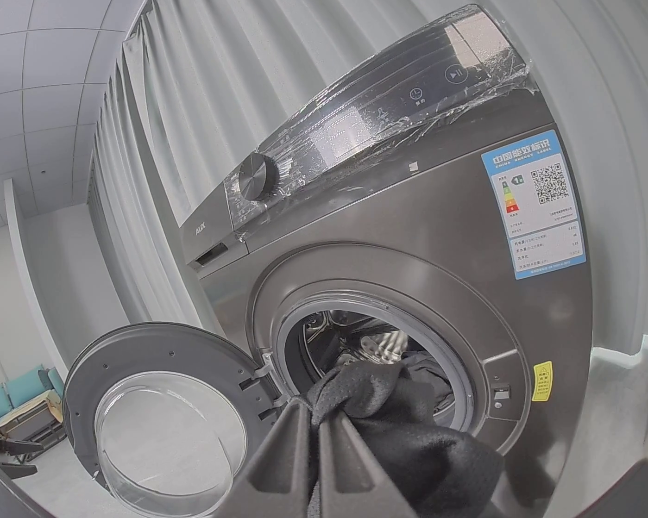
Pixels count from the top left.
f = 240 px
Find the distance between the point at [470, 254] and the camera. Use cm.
19.9 centimetres

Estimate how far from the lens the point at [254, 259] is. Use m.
0.352 metres

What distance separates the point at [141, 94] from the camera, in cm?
114.3 centimetres

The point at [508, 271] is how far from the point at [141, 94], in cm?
198.3 centimetres

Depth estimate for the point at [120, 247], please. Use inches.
66.2 inches

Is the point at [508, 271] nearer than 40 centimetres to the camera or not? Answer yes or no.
Yes

